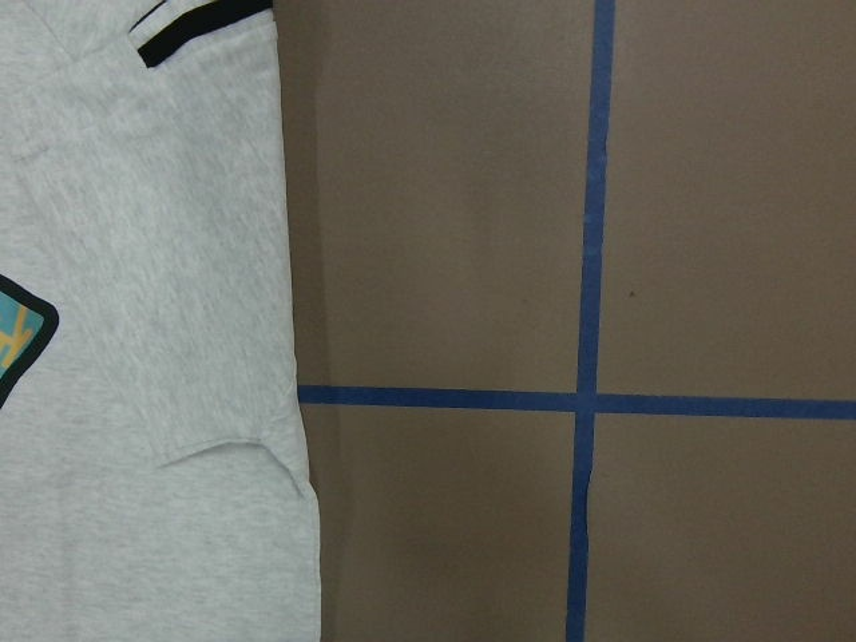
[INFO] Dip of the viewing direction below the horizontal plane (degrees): 84°
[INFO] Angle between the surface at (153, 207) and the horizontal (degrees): 8°
